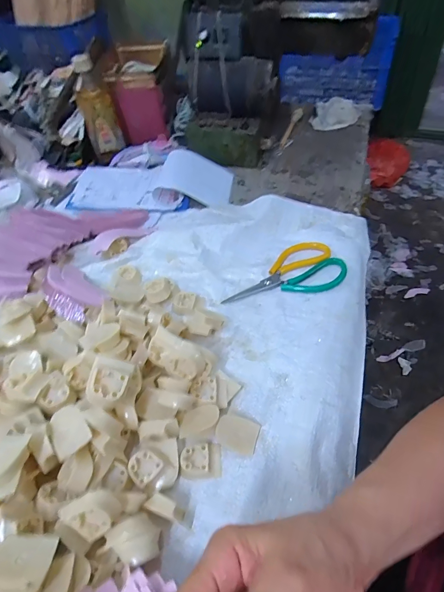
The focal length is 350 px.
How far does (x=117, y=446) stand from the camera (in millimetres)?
343

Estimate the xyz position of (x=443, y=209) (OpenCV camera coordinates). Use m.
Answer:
(1.160, -0.426, 1.827)

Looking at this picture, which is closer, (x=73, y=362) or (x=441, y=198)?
(x=73, y=362)

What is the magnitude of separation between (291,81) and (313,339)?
181.8 centimetres

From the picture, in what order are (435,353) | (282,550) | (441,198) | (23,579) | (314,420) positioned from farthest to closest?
(441,198) → (435,353) → (314,420) → (23,579) → (282,550)

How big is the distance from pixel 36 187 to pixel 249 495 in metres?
0.753

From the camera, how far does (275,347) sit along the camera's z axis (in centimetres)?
45.7

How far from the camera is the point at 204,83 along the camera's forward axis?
2.443 feet

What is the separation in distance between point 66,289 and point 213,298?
0.202 metres

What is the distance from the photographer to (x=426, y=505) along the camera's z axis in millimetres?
206

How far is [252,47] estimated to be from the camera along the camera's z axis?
81.8cm

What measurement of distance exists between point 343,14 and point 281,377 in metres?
0.696

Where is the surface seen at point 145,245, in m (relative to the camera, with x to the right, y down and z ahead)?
(-0.117, -0.072, 0.597)

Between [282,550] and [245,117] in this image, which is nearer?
[282,550]

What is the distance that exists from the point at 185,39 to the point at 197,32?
46mm

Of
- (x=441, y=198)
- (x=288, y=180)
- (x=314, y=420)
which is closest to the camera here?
(x=314, y=420)

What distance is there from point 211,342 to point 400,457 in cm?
29.3

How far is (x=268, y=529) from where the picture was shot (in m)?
0.177

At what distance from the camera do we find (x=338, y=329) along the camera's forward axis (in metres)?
0.468

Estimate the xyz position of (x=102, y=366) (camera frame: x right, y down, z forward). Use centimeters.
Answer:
(-10.9, 7.0, 33.3)

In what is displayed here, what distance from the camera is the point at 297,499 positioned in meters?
0.321

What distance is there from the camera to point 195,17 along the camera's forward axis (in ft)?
2.216

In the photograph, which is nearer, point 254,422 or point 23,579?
point 23,579
